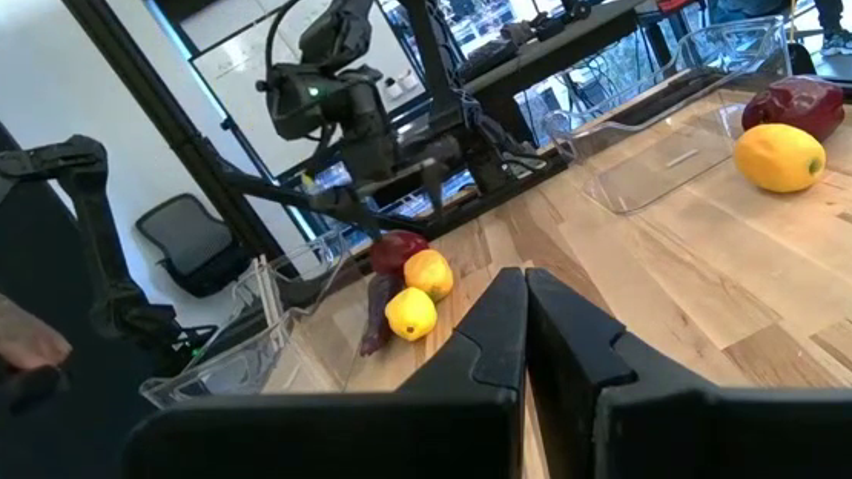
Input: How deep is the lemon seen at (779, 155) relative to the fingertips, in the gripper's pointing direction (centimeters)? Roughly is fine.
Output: 30cm in the pointing direction.
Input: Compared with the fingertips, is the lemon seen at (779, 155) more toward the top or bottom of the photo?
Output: The lemon seen at (779, 155) is nearer the top of the photo than the fingertips.
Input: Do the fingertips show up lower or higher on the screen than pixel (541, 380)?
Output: The fingertips are higher in the image.
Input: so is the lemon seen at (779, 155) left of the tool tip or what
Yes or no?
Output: no
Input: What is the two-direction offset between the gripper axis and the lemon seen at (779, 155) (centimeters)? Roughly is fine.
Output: The gripper should go 23cm to the right and 5cm down.
